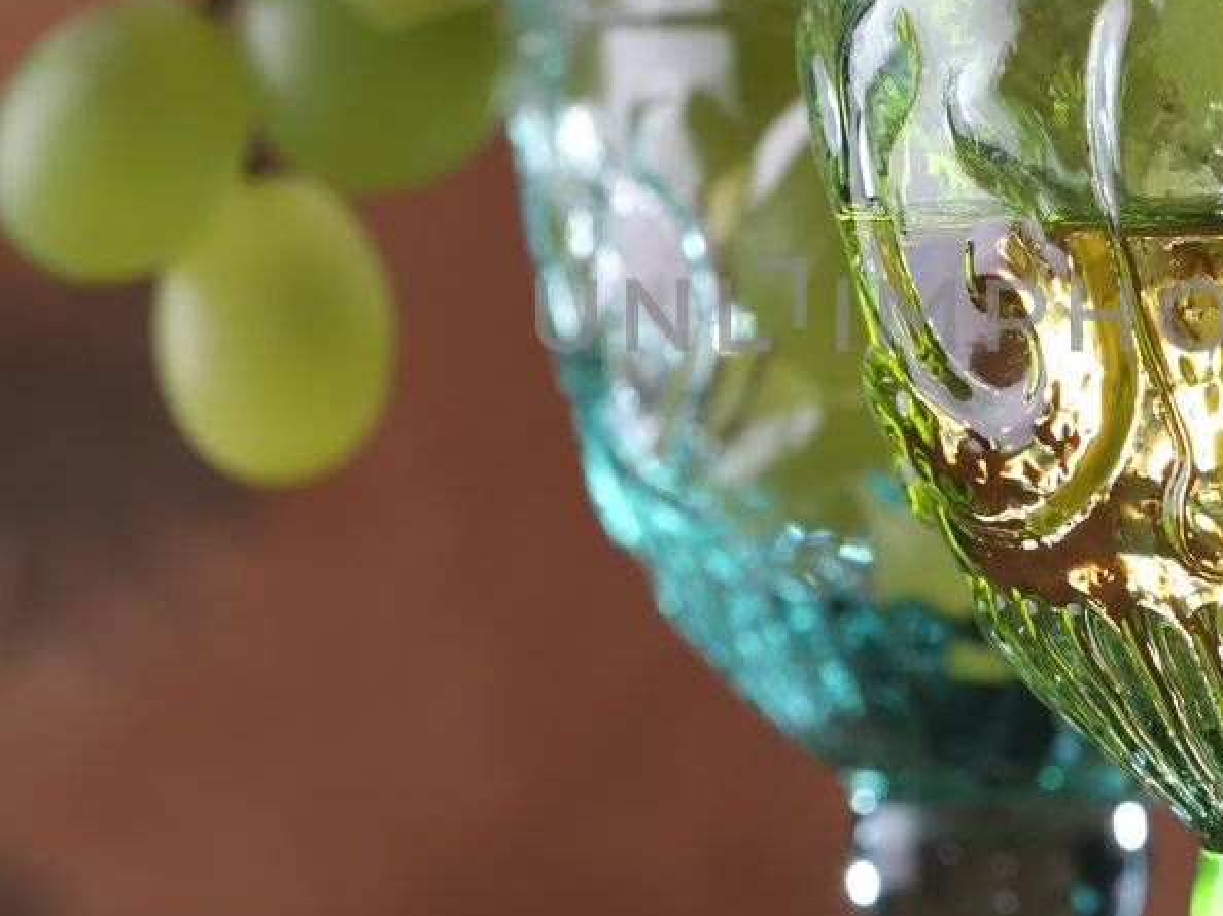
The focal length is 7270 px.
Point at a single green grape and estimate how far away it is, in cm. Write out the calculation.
Position in the image: (274, 336)
Opposite edges: (262, 486), (287, 182)
Size in pixels = sqrt((287 - 262)^2 + (486 - 182)^2) = 305 px
Real size ≈ 2.9 cm
Depth = focal length * real size / size in pixels = 7270 * 2.9 / 305 = 69.1 cm
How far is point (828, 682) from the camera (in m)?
0.633
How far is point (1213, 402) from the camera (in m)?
0.517
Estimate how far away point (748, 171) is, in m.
0.631
